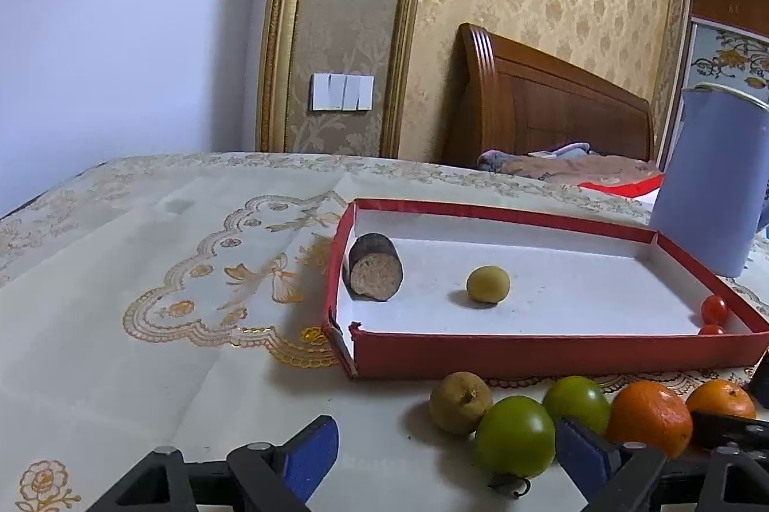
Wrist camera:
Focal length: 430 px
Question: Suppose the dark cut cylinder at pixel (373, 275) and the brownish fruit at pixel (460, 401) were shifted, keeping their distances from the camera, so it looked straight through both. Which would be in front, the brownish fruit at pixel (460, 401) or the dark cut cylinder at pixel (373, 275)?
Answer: The brownish fruit.

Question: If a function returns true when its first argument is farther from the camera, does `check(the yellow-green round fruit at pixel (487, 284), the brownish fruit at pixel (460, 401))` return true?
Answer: Yes.

